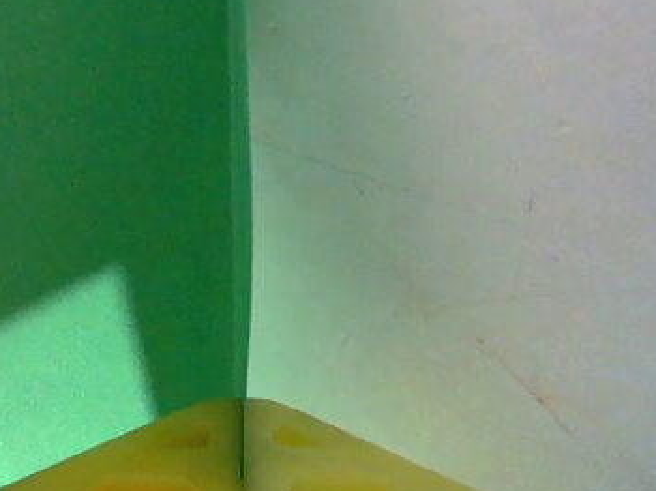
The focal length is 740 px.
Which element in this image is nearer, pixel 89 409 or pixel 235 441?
pixel 235 441

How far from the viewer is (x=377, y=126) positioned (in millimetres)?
84

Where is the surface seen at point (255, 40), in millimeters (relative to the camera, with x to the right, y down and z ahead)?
(-9, -26, 90)

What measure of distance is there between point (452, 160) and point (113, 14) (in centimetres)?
4.3

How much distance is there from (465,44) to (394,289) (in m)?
0.03

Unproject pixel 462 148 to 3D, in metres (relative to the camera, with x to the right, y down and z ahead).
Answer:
(0.014, -0.010, 0.079)

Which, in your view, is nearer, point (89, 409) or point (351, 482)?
point (351, 482)

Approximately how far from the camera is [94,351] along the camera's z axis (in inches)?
3.94

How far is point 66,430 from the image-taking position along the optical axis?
0.10m

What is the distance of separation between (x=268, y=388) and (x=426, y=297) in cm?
3.5

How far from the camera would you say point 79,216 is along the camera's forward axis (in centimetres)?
9.3

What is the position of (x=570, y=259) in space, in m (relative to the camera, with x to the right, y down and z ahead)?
(0.024, 0.001, 0.077)

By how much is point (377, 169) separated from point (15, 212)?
4.6 cm

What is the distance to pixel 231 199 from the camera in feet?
0.31

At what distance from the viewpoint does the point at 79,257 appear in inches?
3.73

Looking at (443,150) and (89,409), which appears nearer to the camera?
(443,150)

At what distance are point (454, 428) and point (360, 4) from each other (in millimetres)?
52

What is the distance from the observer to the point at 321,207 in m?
0.09

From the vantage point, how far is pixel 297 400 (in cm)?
11.0

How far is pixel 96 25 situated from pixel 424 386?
6.0cm

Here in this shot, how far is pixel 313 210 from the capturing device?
0.09 m
